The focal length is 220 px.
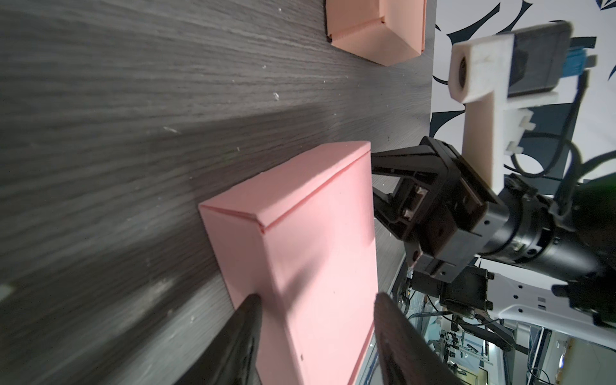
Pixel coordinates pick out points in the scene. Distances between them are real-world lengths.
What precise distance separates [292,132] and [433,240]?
12.1 centimetres

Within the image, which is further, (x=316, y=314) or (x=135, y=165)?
(x=316, y=314)

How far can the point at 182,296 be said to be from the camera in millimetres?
94

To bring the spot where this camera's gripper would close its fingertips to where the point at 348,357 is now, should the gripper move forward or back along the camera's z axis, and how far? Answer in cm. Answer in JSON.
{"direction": "forward", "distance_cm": 4.6}

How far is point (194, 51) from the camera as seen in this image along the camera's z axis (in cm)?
8.9

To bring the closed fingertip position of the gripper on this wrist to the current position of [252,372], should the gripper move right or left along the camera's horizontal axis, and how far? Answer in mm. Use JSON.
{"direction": "left", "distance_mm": 25}

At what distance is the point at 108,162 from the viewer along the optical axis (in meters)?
0.071

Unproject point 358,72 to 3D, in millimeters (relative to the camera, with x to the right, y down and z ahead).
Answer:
(42, -102, 212)

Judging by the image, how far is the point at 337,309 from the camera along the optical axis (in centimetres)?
12.4

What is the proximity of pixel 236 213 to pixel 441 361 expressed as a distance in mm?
78

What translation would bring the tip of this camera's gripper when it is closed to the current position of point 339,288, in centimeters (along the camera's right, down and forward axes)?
(1.5, 0.6, 3.2)

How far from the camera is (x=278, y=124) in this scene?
0.131m

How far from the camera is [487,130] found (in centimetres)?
13.7

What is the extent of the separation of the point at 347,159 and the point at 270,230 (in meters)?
0.064

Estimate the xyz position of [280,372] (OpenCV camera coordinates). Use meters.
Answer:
(-0.018, 0.087, 0.107)

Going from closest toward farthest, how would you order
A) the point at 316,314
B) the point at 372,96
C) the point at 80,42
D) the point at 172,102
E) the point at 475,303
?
the point at 80,42, the point at 172,102, the point at 316,314, the point at 372,96, the point at 475,303

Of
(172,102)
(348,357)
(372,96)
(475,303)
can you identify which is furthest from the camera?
(475,303)

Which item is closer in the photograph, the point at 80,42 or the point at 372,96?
the point at 80,42

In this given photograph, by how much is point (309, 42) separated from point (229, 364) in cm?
16.5

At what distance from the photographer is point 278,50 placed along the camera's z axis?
0.125 meters

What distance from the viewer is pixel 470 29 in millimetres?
545

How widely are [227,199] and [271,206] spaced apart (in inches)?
1.07

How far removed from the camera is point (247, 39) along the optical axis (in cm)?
10.8

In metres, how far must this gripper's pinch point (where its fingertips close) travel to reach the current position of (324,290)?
0.018

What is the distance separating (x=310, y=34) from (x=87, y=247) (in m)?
0.155

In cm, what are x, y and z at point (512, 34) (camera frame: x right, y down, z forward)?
(10.2, -7.3, 11.2)

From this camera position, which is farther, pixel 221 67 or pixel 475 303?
pixel 475 303
